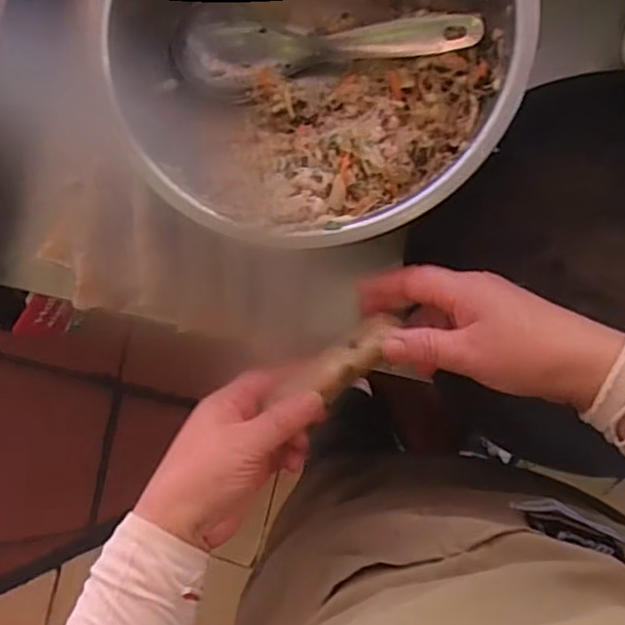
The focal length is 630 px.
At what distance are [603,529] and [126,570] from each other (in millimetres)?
279

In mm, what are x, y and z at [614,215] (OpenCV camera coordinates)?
(217, -70, 454)

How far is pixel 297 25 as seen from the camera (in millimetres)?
503

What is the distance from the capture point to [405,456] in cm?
57.3

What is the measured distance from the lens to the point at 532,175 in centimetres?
46.3

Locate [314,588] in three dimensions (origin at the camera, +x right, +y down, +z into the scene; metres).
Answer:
(0.001, 0.162, 0.371)

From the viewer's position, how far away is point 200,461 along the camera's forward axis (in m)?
0.37

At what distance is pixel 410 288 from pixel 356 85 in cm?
18.1

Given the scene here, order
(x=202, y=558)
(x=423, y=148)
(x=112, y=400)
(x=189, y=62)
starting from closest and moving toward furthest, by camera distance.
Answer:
(x=202, y=558) → (x=423, y=148) → (x=189, y=62) → (x=112, y=400)

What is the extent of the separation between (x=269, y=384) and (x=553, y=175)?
25.5 centimetres

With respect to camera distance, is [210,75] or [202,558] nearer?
[202,558]

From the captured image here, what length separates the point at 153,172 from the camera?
39.9cm

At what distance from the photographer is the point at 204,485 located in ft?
1.20

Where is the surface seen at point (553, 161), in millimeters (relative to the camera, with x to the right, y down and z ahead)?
(177, -111, 462)

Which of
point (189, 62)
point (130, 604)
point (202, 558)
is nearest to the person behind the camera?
point (130, 604)

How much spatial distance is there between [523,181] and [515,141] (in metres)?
0.03

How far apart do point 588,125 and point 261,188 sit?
24.2cm

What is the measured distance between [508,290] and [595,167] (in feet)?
0.55

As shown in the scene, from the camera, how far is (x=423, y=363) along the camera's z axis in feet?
1.21

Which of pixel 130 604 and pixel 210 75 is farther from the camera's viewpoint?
pixel 210 75

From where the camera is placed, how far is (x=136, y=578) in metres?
0.34

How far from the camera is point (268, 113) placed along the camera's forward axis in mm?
488
